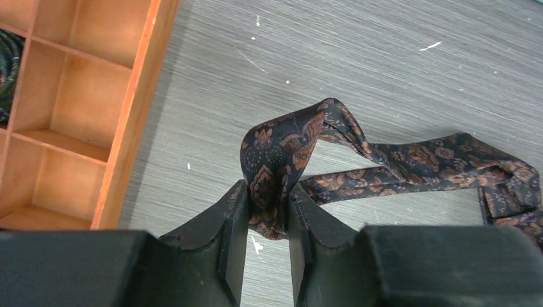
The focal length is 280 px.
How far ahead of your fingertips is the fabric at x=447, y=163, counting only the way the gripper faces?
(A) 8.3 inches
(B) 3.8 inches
B
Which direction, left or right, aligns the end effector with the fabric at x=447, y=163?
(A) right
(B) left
A
